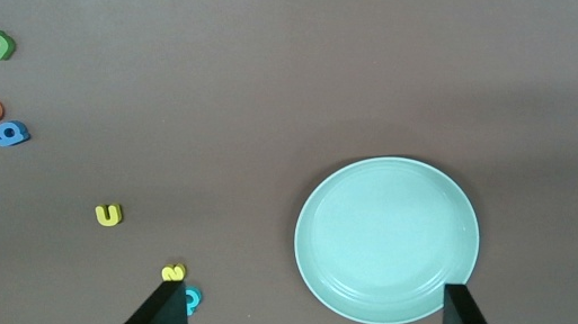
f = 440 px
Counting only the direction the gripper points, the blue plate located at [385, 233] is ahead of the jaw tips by 31.5 centimeters.
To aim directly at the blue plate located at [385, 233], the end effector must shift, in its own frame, down.
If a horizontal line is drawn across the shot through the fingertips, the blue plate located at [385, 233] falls above it.
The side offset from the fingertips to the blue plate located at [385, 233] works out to 5.7 centimeters to the right.
